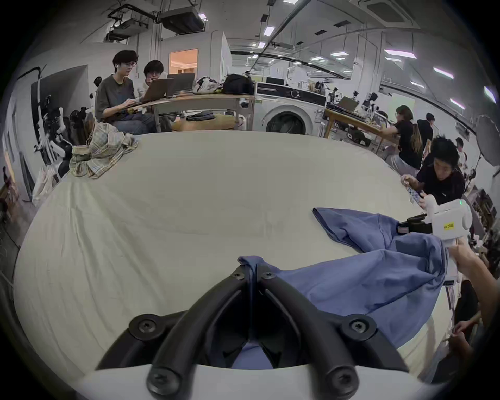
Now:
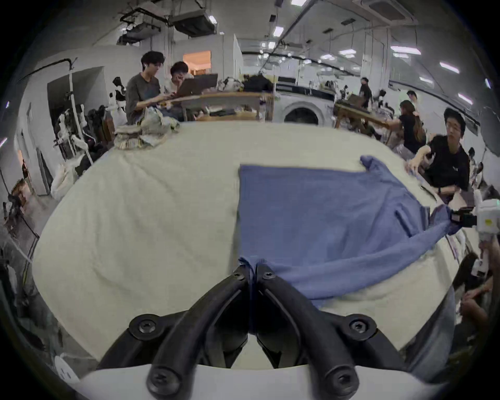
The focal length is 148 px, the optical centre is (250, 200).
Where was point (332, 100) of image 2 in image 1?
[322, 104]
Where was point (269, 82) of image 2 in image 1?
[251, 83]
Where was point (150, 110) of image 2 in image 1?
[98, 127]
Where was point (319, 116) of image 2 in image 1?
[306, 121]
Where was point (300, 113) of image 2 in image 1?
[285, 118]
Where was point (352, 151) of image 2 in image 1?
[349, 175]
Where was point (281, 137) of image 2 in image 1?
[254, 159]
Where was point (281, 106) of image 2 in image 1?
[264, 110]
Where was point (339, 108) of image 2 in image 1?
[331, 114]
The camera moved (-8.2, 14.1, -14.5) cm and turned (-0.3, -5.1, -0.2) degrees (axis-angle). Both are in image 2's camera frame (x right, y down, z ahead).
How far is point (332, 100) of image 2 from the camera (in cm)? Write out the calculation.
Same point in image 1: (322, 104)
Lens distortion: too large to triangulate
Depth by eye ≈ 103.3 cm
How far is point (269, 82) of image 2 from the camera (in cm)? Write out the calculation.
Same point in image 1: (251, 83)
Lens distortion: too large to triangulate
Depth by eye ≈ 103.4 cm
